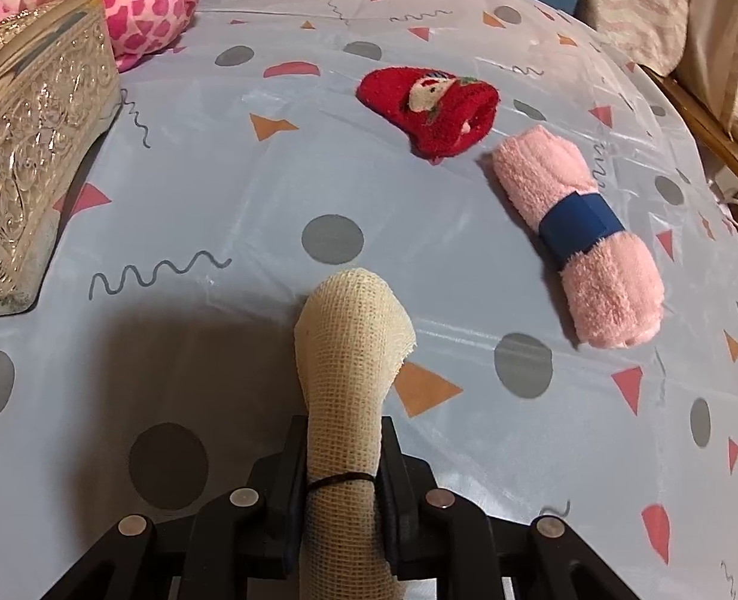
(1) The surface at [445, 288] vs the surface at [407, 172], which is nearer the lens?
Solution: the surface at [445, 288]
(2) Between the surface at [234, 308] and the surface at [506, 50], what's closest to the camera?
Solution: the surface at [234, 308]
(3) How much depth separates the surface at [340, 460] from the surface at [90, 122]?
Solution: 5.7 cm
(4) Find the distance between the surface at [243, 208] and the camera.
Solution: 16.0 cm
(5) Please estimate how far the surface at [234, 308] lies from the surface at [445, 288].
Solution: 8.9 cm
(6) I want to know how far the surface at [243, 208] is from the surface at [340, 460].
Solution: 12.3 cm
